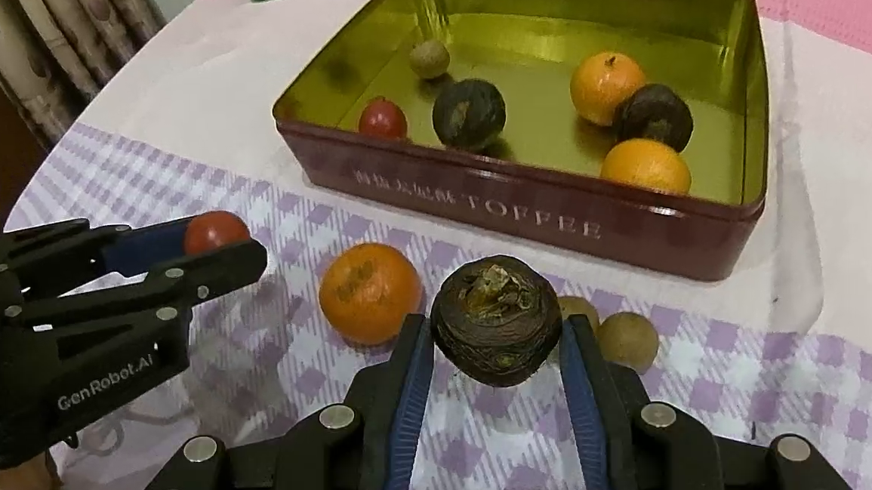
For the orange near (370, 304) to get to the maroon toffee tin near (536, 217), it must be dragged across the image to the right.
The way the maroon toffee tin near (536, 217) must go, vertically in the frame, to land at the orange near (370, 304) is down.
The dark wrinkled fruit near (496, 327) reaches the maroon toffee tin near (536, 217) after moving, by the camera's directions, 1.7 cm to the right, 2.5 cm up and 7.9 cm forward.
